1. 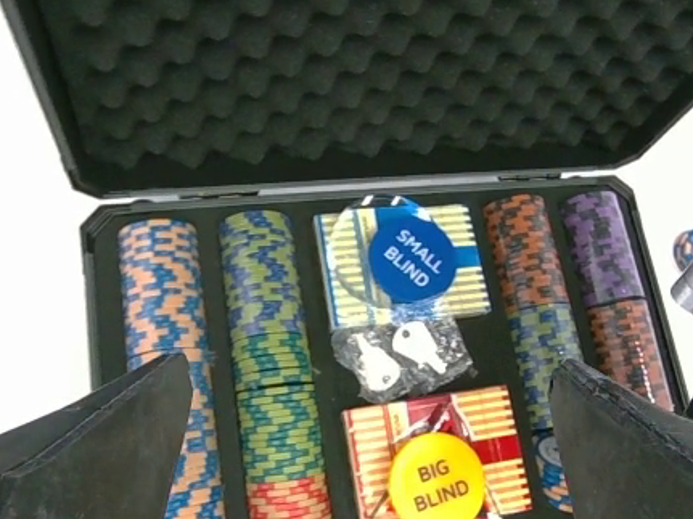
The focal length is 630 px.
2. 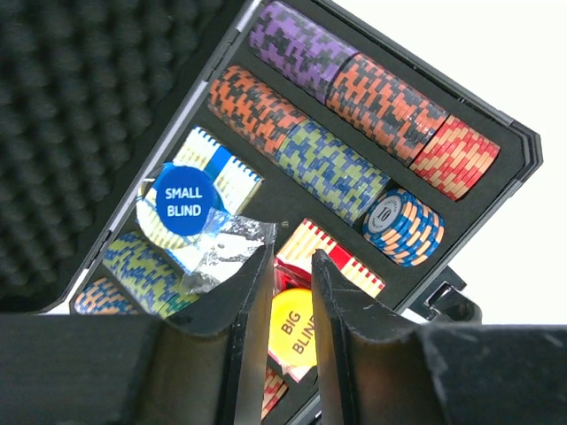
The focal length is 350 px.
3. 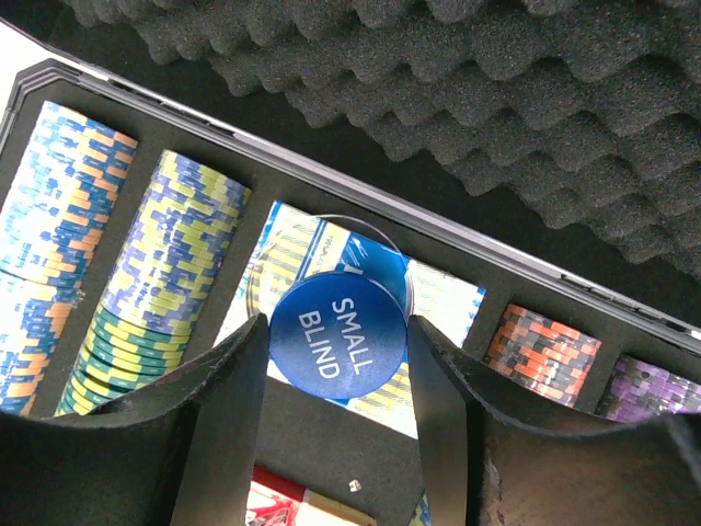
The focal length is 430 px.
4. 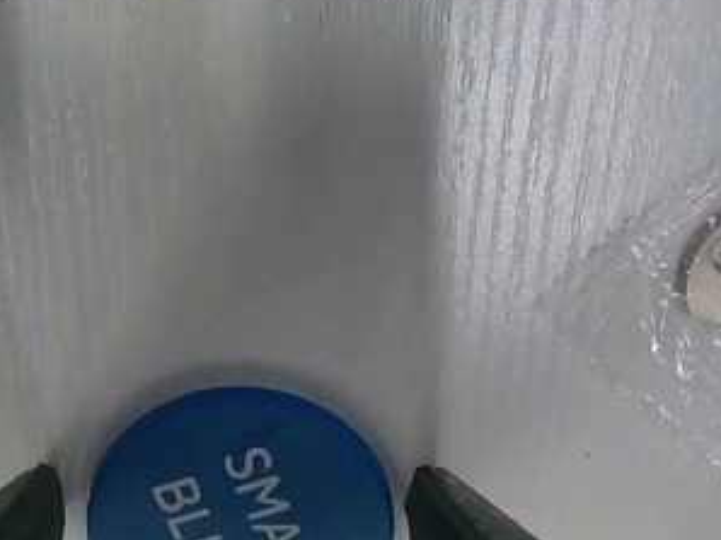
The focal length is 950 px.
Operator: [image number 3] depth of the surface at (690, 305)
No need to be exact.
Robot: 16 centimetres
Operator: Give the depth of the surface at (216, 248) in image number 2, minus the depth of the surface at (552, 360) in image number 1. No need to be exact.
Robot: -9 centimetres
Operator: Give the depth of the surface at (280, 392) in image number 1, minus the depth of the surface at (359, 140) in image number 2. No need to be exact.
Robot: 8 centimetres
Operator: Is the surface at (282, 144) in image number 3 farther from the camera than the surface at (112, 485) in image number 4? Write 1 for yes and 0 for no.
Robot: 1
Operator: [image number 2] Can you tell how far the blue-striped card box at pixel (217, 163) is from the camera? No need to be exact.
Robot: 24 centimetres
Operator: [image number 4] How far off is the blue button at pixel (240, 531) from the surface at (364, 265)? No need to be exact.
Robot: 5 centimetres
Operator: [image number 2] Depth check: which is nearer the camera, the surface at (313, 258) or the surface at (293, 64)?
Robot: The surface at (313, 258)
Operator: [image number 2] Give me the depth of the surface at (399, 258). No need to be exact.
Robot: 21 centimetres
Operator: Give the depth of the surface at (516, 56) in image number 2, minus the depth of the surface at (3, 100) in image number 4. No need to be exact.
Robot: 11 centimetres
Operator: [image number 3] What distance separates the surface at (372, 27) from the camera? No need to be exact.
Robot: 10 centimetres
